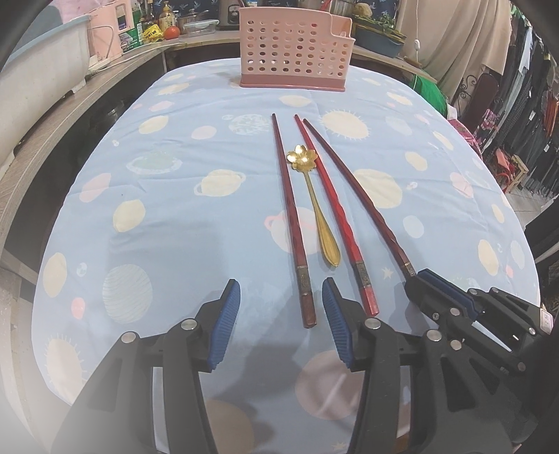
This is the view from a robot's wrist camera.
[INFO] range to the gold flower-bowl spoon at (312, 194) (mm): 179
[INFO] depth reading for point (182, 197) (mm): 169
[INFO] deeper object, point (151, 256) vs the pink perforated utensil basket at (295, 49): pink perforated utensil basket at (295, 49)
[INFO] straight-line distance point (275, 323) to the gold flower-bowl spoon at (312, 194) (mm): 108
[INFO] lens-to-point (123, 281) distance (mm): 126
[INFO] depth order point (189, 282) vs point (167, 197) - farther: point (167, 197)
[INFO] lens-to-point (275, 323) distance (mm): 123
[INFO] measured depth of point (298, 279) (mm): 138
